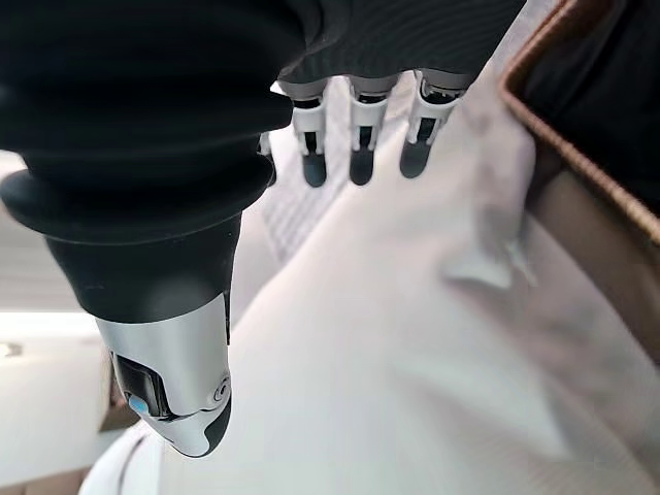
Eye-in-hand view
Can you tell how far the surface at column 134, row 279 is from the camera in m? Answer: It's about 0.064 metres away.
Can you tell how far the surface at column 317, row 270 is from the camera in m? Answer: It's about 0.333 metres away.
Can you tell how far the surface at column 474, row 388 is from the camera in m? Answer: It's about 0.232 metres away.
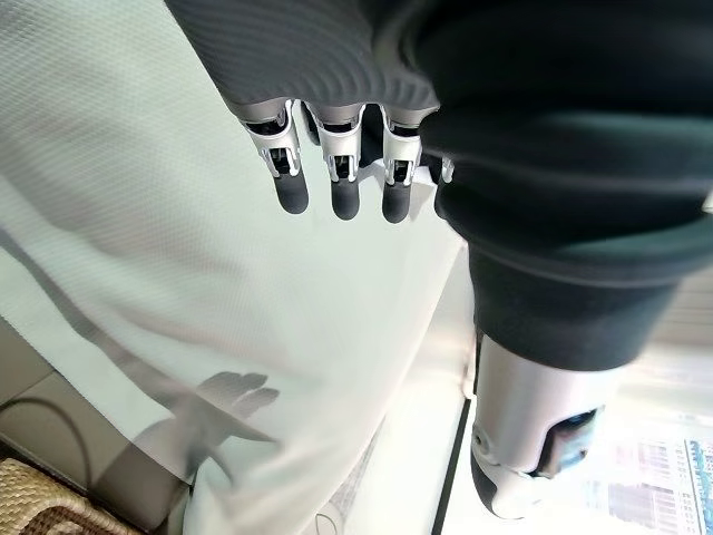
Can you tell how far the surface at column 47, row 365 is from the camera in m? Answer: It's about 0.298 metres away.
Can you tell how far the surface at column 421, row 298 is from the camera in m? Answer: It's about 0.498 metres away.
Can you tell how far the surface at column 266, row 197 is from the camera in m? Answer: It's about 0.269 metres away.
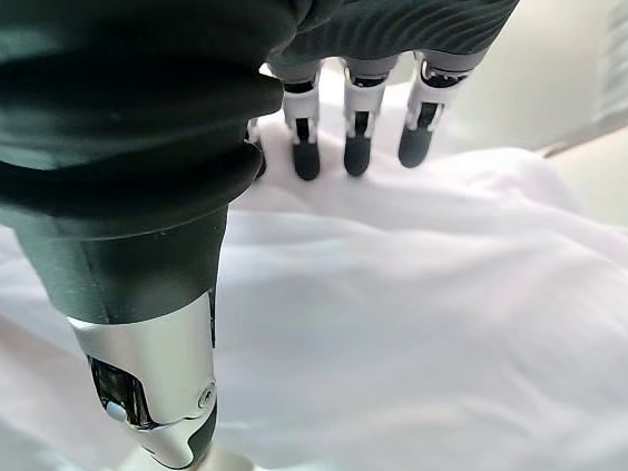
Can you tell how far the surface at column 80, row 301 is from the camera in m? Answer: It's about 0.062 metres away.
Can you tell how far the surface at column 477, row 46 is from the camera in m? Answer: It's about 0.104 metres away.
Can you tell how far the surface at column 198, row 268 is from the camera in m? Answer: It's about 0.066 metres away.
